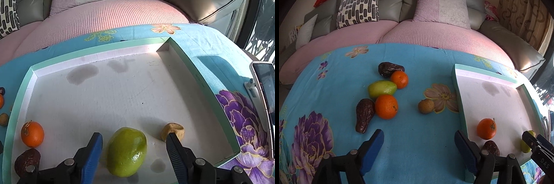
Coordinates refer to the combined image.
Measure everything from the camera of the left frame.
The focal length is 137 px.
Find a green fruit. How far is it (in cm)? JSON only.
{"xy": [127, 152], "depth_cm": 11.3}
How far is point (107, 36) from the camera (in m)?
0.32
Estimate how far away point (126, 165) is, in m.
0.11
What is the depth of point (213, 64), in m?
0.23
